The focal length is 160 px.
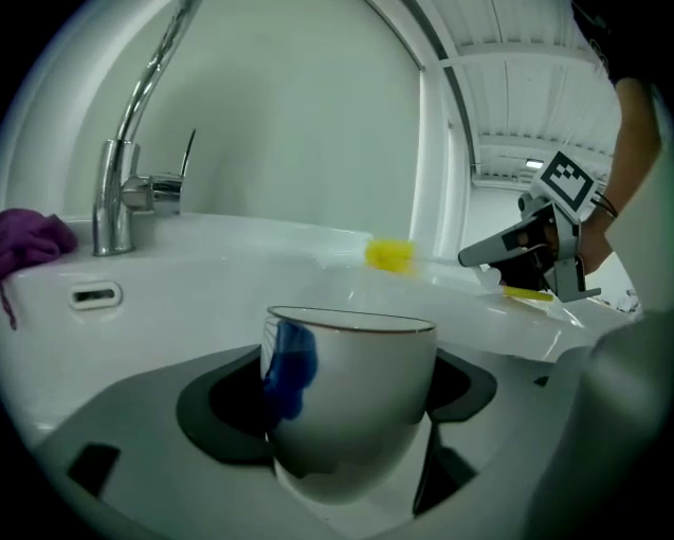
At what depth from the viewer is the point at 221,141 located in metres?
0.243

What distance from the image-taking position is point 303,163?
0.399 meters

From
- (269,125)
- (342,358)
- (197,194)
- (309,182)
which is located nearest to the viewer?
(342,358)

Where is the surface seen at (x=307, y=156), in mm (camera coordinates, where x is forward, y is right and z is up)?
(400, -86, 328)

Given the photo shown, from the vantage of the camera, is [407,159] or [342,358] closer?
[342,358]

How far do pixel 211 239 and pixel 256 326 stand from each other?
0.395ft

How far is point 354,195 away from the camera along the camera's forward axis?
57.6cm

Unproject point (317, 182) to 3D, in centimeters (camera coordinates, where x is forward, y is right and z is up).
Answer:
(45.0, -5.9, 26.7)

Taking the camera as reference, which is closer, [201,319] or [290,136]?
[201,319]

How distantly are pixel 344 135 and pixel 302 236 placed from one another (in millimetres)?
462

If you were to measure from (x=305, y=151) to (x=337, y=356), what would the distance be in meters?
0.507

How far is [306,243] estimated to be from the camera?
299mm

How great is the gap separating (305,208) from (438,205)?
1039 mm

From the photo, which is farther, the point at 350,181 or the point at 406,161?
the point at 406,161

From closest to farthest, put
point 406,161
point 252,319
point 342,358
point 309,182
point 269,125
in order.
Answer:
point 342,358 → point 252,319 → point 269,125 → point 309,182 → point 406,161

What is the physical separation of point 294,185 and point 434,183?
1099mm

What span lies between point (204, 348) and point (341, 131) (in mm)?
666

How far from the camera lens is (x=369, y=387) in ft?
0.202

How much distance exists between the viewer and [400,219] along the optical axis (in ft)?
2.909

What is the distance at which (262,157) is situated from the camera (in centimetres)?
31.9

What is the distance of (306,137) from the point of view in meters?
0.378

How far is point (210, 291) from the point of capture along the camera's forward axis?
0.431ft

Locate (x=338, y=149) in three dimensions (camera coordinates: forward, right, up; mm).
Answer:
(468, 2, 410)
